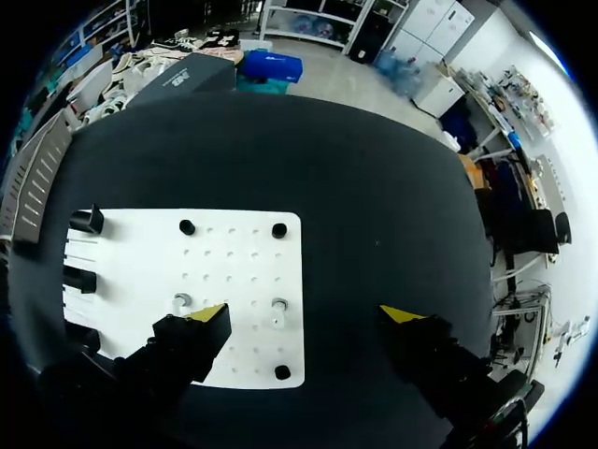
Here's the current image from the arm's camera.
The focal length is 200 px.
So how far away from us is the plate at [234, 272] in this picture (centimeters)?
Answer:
15.2
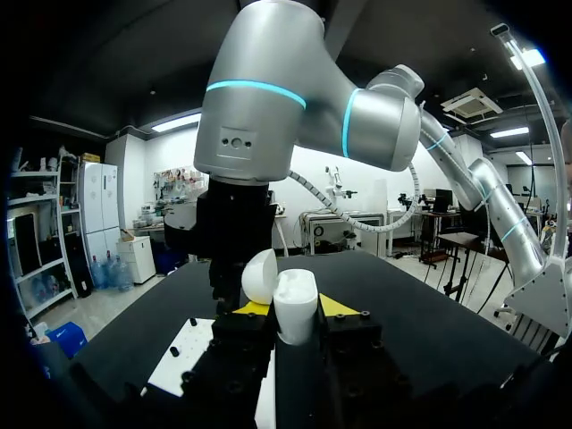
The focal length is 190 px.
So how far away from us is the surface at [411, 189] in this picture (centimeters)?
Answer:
314.8
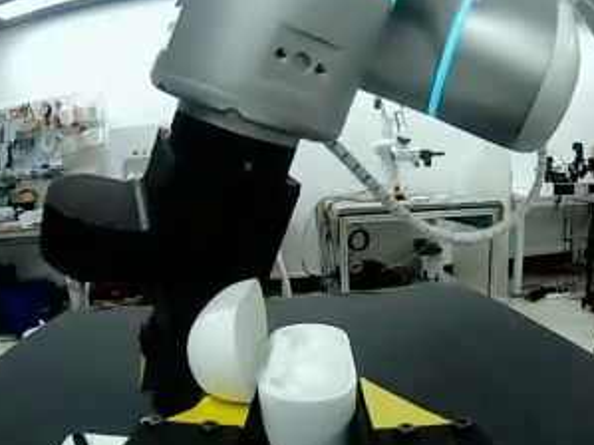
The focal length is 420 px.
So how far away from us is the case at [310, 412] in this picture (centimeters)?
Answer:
10.5
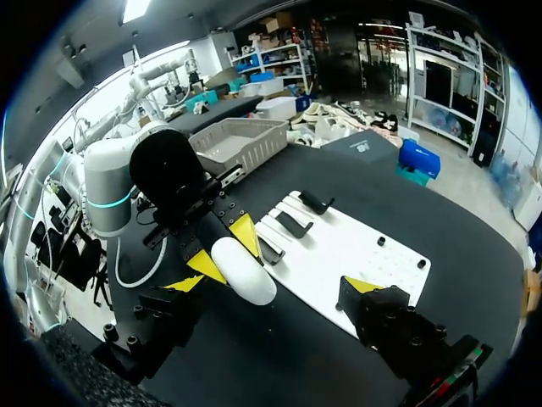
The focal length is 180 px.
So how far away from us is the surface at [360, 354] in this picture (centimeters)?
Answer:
15.5
